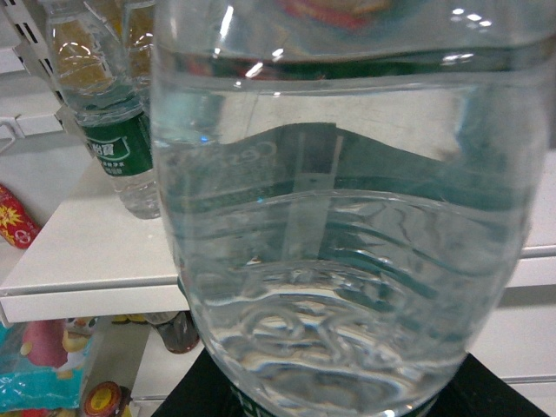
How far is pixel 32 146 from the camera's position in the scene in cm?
60.7

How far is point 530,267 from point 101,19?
411 mm

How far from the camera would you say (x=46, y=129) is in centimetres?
55.9

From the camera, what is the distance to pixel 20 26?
0.495 meters

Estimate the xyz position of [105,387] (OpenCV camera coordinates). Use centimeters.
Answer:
(-36.2, 34.4, 69.3)

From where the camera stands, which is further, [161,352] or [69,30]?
[161,352]

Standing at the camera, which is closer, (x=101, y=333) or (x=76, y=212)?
(x=76, y=212)

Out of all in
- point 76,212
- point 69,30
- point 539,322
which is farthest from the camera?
point 539,322

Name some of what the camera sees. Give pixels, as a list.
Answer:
- water [347,208]

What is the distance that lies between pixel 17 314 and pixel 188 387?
36.4 cm

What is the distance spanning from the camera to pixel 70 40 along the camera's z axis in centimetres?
27.3

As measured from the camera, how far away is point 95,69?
0.282 metres

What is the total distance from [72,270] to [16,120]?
0.362 meters

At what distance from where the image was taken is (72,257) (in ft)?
1.166

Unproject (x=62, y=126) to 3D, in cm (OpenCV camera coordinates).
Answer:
(-36.3, -14.8, 56.0)

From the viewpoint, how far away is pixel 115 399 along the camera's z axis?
67.6 centimetres

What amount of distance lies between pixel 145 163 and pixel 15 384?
15.79 inches

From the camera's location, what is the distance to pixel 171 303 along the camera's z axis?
0.322 m
